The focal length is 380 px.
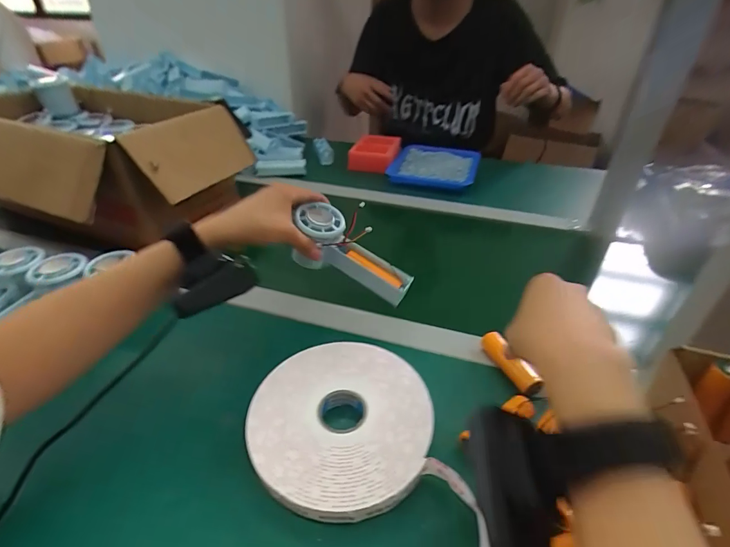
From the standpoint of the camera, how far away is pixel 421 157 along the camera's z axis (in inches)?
35.09

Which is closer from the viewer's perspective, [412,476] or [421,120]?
[412,476]

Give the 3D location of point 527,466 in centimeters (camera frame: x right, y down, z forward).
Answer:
(7.9, 9.4, 18.7)

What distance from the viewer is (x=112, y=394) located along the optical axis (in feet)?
1.09

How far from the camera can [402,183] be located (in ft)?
2.55

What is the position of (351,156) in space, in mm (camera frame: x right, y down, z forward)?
(-28, -252, 825)

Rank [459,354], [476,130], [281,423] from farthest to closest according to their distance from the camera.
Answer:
[476,130] → [459,354] → [281,423]

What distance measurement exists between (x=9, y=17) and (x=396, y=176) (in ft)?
4.81

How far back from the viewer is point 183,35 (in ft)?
3.27

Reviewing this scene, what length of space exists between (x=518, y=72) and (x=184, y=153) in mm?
640

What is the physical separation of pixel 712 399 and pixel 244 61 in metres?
1.01

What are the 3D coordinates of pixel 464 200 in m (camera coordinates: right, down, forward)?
(0.192, -0.141, 0.741)

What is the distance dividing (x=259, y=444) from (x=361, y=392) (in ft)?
0.32

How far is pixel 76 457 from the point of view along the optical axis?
302 mm

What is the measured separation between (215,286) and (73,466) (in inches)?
6.81

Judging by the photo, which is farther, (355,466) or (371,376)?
(371,376)

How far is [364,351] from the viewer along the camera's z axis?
38.6cm

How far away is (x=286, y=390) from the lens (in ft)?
1.16

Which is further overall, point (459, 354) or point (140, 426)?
point (459, 354)

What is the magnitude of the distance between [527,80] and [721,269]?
0.62 metres

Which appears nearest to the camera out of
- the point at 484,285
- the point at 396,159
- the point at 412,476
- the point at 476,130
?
the point at 412,476

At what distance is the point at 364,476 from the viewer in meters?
0.29

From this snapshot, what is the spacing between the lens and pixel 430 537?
0.27 meters
